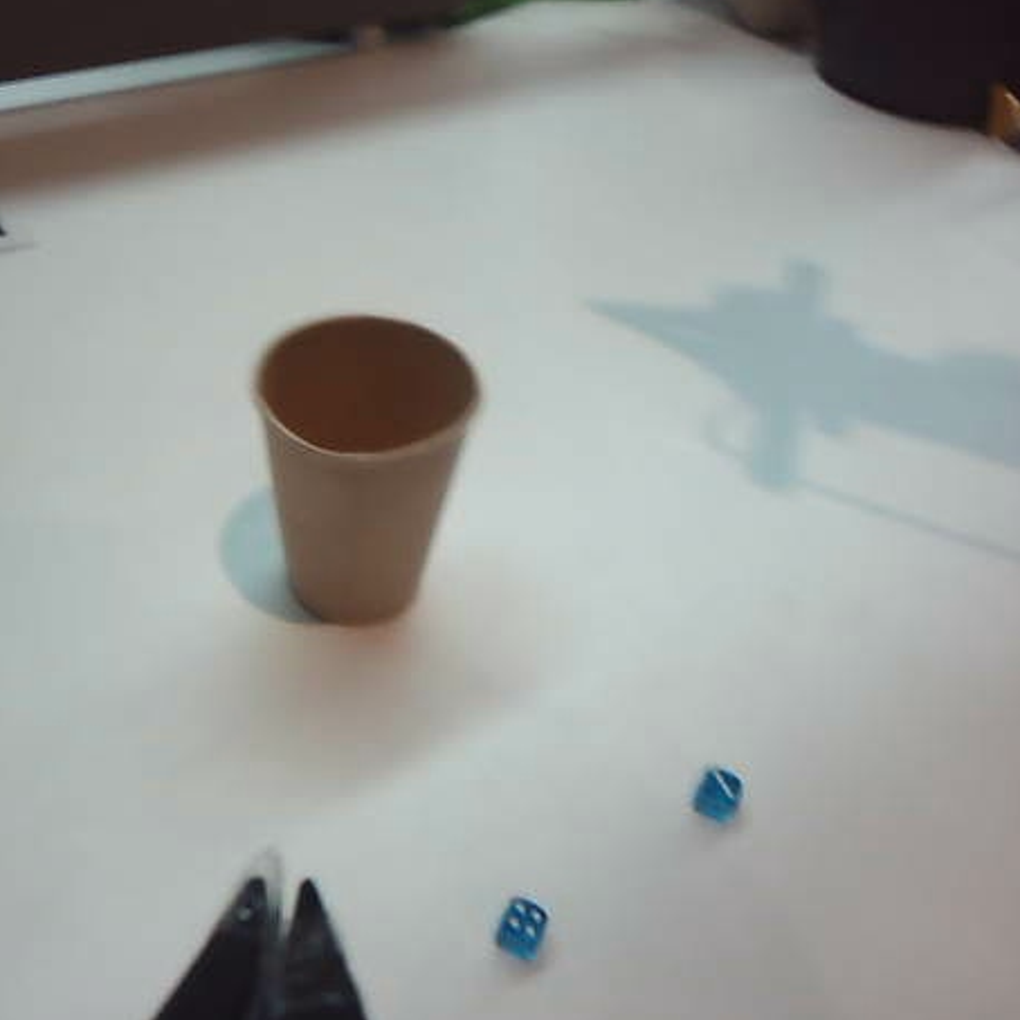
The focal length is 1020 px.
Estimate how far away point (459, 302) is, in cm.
52.6
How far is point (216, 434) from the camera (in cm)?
43.8
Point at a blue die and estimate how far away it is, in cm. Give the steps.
Position in the image: (524, 920)
Edges: (510, 953), (535, 903)
Size in pixels = sqrt((535 - 510)^2 + (953 - 903)^2) = 56 px
Actual size ≈ 1.5 cm
Depth = focal length * actual size / size in pixels = 1020 * 1.5 / 56 = 27.3 cm
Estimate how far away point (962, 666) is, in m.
0.380
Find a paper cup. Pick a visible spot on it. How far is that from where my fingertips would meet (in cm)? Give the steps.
Where the fingertips would meet: at (276, 921), depth ≈ 9.5 cm
Paper cup: at (365, 396), depth ≈ 36.2 cm
Forward = object depth - fingertip depth = 36.2 - 9.5 = 26.7 cm
Right of the fingertips ≈ 0.5 cm
Down from the fingertips ≈ -7.9 cm
Straight-line distance = sqrt(forward^2 + right^2 + down^2) = sqrt(26.7^2 + 0.5^2 + (-7.9)^2) = 27.8 cm
